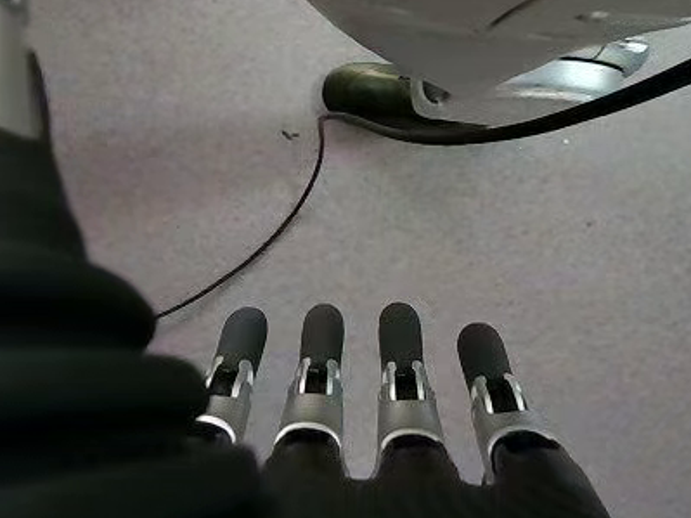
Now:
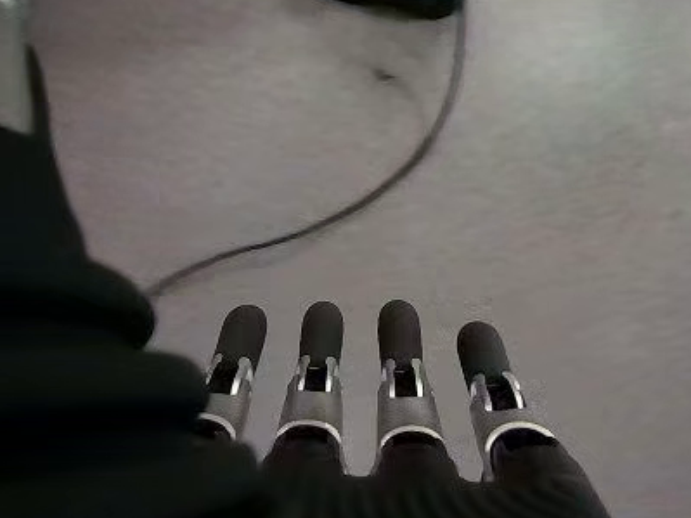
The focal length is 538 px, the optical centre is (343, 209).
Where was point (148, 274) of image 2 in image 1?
hidden
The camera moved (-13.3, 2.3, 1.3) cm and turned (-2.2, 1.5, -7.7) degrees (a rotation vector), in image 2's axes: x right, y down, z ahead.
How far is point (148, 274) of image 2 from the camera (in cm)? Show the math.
In image 1: hidden, so can't triangulate
Depth by eye ≈ 66.2 cm
